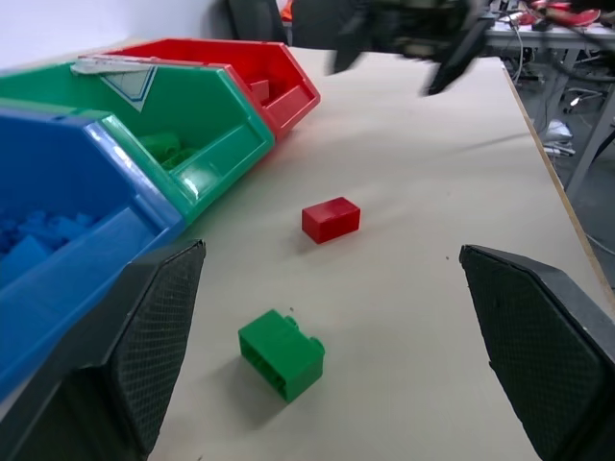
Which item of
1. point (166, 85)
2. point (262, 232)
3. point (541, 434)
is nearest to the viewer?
point (541, 434)

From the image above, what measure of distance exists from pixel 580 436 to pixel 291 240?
18.2 centimetres

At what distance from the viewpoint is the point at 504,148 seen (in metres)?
0.347

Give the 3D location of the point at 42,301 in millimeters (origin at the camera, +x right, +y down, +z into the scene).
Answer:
(-91, 24, 129)

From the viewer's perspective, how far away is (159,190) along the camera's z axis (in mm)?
187

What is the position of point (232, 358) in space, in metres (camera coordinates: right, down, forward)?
(-0.031, 0.054, 0.161)

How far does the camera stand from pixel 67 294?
136mm

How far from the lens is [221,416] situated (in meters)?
0.140

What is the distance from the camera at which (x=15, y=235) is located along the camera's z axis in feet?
0.664

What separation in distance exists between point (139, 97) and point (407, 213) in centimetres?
22.7

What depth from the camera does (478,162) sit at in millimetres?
320

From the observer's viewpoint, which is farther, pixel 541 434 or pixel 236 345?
pixel 236 345

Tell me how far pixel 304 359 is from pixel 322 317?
38mm

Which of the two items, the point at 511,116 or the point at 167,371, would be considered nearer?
the point at 167,371

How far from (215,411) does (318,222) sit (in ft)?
0.385

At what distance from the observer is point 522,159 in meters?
0.326

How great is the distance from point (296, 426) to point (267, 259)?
9.8 centimetres

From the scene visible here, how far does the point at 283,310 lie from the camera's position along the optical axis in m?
0.183

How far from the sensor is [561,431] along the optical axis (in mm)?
63

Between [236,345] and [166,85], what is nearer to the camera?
[236,345]

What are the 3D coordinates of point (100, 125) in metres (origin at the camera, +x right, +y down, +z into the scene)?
(-0.100, -0.052, 0.183)

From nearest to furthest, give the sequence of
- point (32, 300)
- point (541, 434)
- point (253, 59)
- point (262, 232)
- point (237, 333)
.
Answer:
point (541, 434)
point (32, 300)
point (237, 333)
point (262, 232)
point (253, 59)

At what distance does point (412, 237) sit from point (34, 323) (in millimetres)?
192
